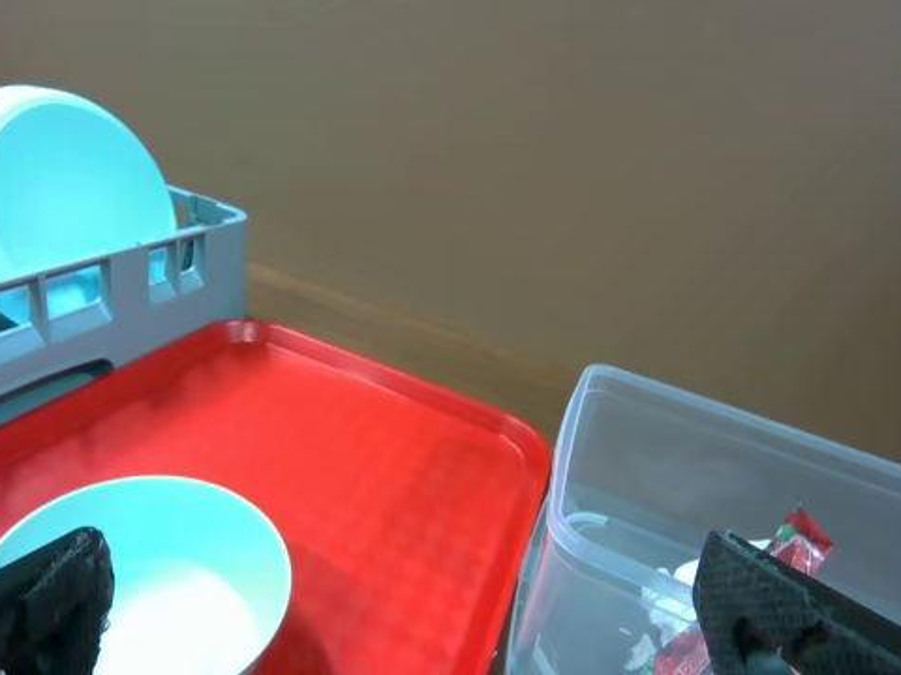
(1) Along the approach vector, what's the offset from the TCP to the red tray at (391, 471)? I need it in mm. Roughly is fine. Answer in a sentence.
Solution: The forward distance from the fingertips along the tool axis to the red tray is 262 millimeters.
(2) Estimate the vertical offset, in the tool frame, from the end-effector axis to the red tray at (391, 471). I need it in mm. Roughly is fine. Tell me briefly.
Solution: Go 182 millimeters down.
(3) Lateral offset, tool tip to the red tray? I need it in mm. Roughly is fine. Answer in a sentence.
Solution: The arm's lateral step to align the jaws with the red tray is 10 millimeters to the left.
